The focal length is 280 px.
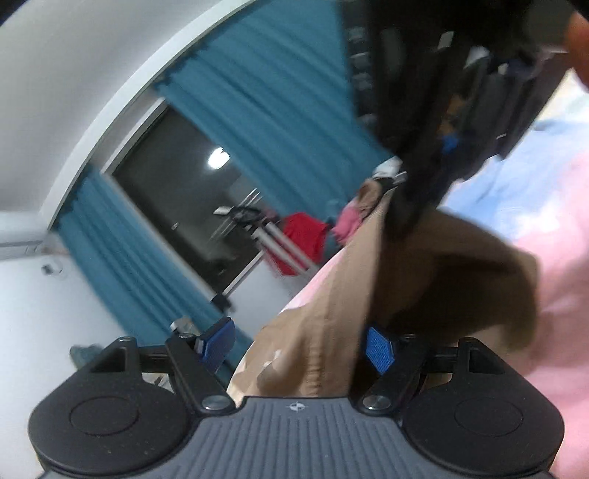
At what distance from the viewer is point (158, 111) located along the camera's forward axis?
1766mm

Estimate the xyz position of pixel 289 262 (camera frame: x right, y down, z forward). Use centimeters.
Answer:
(-2.0, 3.4, 124.4)

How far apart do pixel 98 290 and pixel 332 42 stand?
262.1cm

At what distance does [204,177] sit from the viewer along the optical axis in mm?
1937

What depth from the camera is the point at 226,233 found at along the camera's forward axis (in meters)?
1.98

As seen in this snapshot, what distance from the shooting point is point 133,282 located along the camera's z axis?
5.754ft

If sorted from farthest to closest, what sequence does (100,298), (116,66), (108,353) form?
(100,298), (116,66), (108,353)

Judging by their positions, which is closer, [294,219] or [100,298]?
[294,219]

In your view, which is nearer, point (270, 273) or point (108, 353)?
point (108, 353)

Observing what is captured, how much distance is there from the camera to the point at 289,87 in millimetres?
1631

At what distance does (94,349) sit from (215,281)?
104.1 cm

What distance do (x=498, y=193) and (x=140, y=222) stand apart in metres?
2.03

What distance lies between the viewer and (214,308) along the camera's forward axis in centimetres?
177.0

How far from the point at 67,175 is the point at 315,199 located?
193.9 centimetres

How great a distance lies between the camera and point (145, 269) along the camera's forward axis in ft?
5.66

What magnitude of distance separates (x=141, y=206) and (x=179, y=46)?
131.7 cm

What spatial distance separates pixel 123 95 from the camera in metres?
1.49

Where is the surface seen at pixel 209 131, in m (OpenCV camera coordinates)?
(-0.568, -0.827, 1.649)

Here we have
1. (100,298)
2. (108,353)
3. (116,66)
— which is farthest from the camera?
(100,298)

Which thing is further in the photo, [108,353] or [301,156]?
[301,156]

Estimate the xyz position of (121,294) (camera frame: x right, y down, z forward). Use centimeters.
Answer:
(-131.7, 30.2, 177.2)

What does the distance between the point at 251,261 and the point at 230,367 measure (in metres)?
0.72

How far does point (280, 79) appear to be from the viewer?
1.62m
